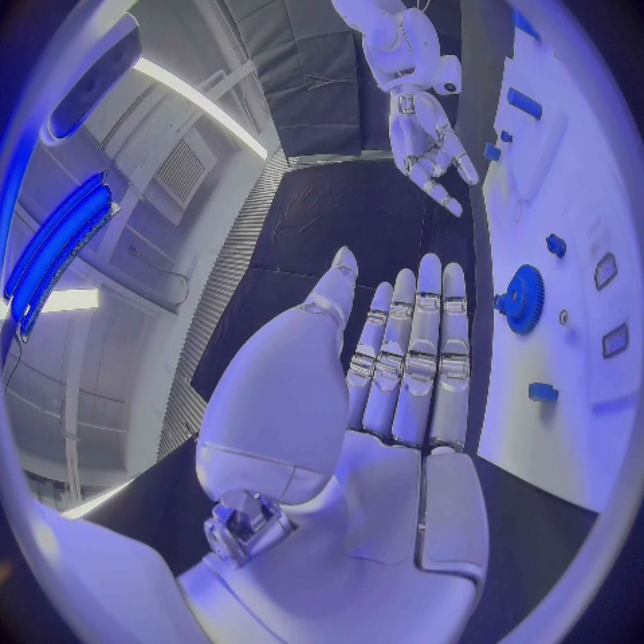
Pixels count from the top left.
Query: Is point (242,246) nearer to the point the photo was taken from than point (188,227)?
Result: yes
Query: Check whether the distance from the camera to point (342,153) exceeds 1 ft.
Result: yes
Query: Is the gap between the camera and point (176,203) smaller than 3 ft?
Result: no
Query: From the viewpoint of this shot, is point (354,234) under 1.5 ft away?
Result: no
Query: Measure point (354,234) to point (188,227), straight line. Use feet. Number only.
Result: 6.8
